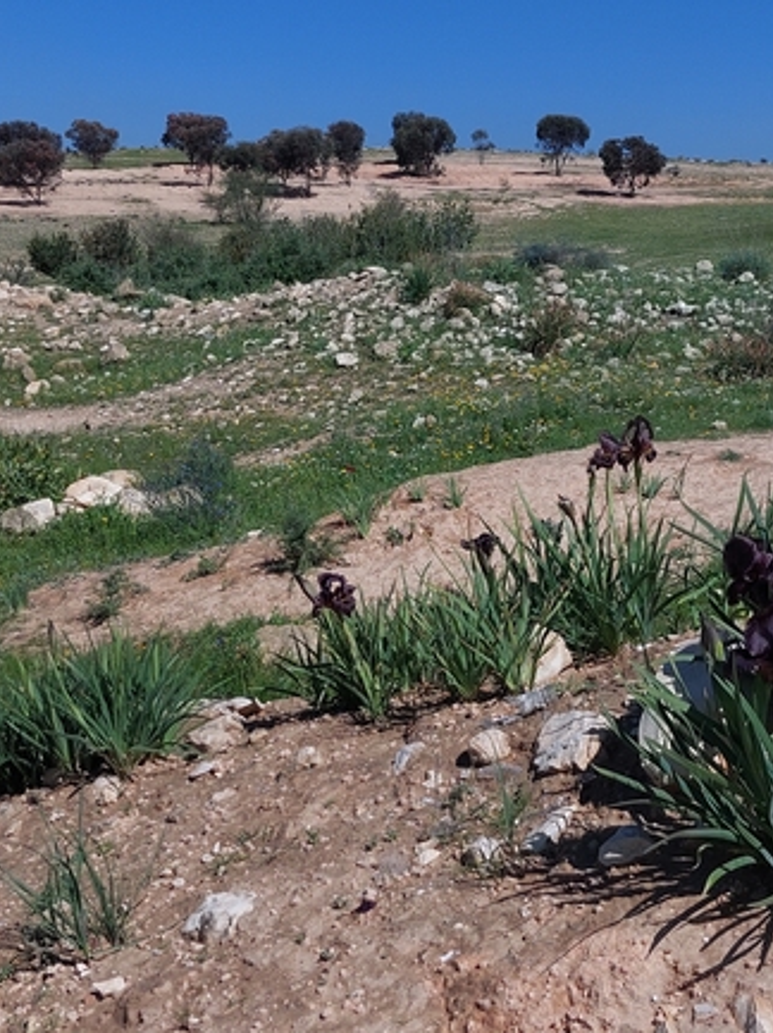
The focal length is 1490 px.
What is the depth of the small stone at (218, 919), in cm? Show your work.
Opposite edges: (241, 892), (195, 941)
Actual size ≈ 15.6 cm
Size in the image = √((241 - 195)² + (941 - 892)²) = 67 px
Depth = focal length · actual size / size in the image = 1490 · 15.6 / 67 = 346.9 cm
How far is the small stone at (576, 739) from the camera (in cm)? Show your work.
Opposite edges: (534, 772), (609, 720)
Actual size ≈ 23.0 cm
Size in the image = √((609 - 534)² + (772 - 720)²) = 91 px
Depth = focal length · actual size / size in the image = 1490 · 23.0 / 91 = 376.6 cm
